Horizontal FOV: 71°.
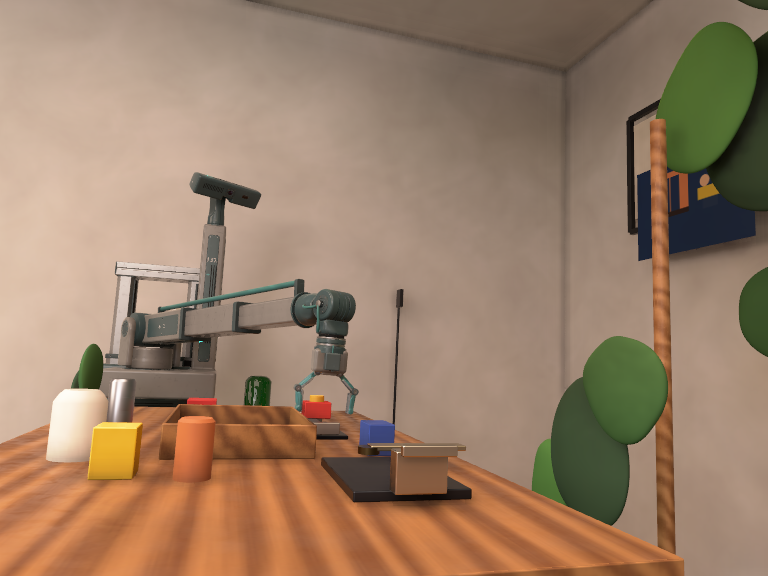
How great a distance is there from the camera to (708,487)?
2084 millimetres

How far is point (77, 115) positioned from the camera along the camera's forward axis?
8.030 feet

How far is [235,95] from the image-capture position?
2.664 meters

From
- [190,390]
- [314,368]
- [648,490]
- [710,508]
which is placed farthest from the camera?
[648,490]

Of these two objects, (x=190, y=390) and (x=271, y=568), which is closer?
(x=271, y=568)

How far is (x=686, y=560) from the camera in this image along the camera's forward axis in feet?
7.059

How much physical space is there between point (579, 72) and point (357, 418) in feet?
8.594

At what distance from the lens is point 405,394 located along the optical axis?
2738 mm

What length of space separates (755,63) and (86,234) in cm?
247.2

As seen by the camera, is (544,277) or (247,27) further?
(544,277)

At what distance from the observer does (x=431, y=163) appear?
292.7 cm

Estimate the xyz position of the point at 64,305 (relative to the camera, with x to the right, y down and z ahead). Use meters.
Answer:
(-1.387, 0.076, 2.346)

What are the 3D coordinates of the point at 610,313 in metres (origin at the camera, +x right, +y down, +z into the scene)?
(1.129, 0.127, 2.696)

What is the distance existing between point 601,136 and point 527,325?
3.551 ft

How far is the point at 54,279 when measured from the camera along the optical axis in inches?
92.38

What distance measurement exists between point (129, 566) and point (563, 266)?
298.2 centimetres

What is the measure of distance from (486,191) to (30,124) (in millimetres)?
2226

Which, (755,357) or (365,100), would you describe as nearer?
(755,357)

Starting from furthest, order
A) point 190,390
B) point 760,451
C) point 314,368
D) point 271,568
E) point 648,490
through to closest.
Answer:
point 648,490 > point 760,451 > point 190,390 > point 314,368 > point 271,568

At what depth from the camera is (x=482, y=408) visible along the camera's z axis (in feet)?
9.349

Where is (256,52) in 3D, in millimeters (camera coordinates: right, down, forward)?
(-641, -1184, 2719)

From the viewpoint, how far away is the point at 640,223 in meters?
2.428

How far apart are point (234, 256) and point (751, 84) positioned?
2079 mm
